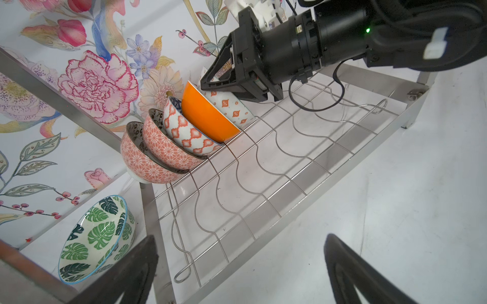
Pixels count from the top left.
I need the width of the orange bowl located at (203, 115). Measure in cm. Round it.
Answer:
4 cm
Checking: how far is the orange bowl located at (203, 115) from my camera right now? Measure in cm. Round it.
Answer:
24 cm
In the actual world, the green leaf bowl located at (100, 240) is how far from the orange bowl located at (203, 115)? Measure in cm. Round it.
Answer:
30 cm
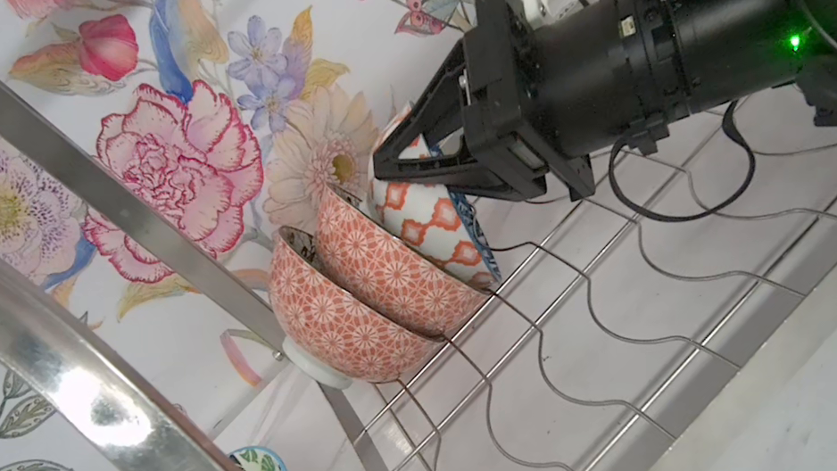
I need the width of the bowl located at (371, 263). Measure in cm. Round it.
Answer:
4 cm
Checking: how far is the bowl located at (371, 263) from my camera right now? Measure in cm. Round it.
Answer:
31 cm
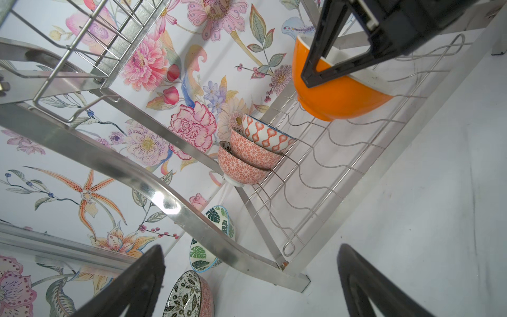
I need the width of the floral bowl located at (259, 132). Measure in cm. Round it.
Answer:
4 cm
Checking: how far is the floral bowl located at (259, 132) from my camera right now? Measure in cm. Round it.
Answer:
31 cm
